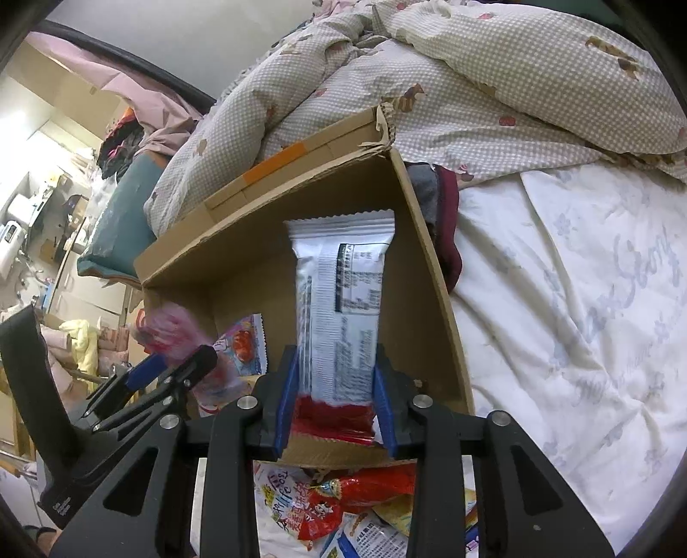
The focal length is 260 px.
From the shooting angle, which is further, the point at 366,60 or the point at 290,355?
the point at 366,60

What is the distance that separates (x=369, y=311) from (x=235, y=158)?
38.5 centimetres

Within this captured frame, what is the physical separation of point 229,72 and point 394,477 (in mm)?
1557

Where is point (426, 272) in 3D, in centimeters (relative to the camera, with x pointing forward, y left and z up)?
(21.8, -8.0, 1.1)

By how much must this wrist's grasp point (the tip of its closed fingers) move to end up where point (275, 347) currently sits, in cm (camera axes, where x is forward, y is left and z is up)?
(14.7, 6.4, -3.0)

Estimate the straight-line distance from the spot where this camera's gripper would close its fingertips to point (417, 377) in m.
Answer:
0.116

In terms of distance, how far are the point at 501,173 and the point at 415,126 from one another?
15.1 cm

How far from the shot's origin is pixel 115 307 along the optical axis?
1923 mm

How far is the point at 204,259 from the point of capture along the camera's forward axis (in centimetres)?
22.4

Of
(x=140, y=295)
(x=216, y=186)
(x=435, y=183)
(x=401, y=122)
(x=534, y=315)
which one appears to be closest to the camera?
(x=534, y=315)

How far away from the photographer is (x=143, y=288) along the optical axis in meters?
0.235

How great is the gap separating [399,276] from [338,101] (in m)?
0.306

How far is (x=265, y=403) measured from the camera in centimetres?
7.8

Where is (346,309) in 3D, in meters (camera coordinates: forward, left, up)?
(0.097, -0.005, -0.009)

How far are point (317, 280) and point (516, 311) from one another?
0.180 m

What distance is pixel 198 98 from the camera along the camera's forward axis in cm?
82.9

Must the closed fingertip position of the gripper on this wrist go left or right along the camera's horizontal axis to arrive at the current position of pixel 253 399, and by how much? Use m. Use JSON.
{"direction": "left", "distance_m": 0.027}

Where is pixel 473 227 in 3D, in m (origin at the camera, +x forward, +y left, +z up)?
(0.214, -0.129, 0.053)

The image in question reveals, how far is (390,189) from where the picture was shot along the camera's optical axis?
18.6 centimetres

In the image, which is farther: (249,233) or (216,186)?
(216,186)

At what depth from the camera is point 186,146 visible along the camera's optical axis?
47.7cm

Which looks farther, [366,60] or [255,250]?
[366,60]

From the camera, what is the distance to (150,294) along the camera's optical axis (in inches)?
9.44

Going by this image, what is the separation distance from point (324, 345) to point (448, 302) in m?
0.065

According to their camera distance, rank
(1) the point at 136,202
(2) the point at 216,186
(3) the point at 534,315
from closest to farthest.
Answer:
(3) the point at 534,315 → (2) the point at 216,186 → (1) the point at 136,202

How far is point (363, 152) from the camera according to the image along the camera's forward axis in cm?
14.1

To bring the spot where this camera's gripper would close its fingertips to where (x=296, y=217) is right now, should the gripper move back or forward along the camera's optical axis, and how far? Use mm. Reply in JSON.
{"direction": "forward", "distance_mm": 68}
